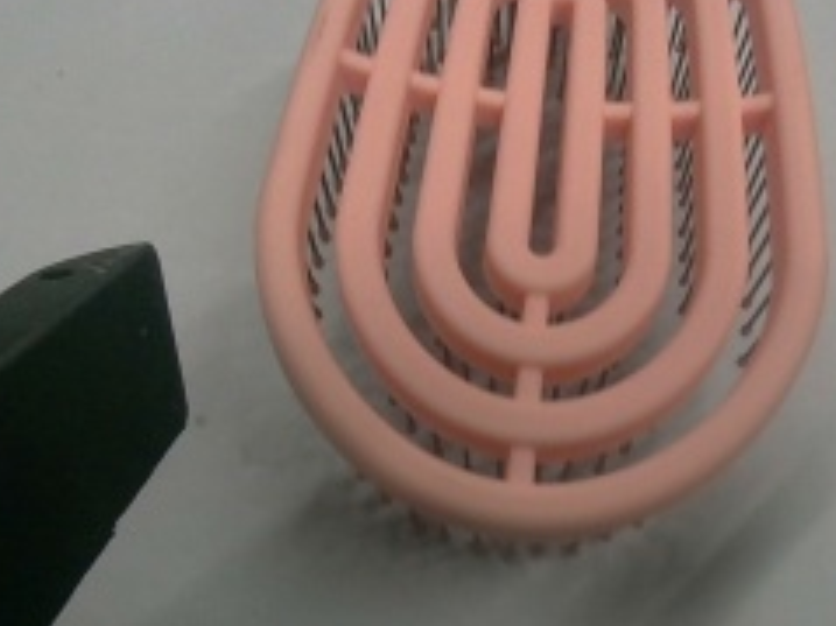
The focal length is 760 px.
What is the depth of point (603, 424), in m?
0.092
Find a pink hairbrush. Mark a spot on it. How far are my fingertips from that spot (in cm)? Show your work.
Where the fingertips would meet: pixel (551, 285), depth ~ 10.8 cm
Pink hairbrush: pixel (606, 354), depth ~ 9.7 cm
Forward = object depth - fingertip depth = 9.7 - 10.8 = -1.1 cm
Right of the fingertips ~ 0.7 cm
Down from the fingertips ~ 0.9 cm
Distance = sqrt(forward**2 + right**2 + down**2) = sqrt((-1.1)**2 + 0.7**2 + 0.9**2) = 1.6 cm
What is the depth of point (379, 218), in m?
0.099
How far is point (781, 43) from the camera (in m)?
0.113
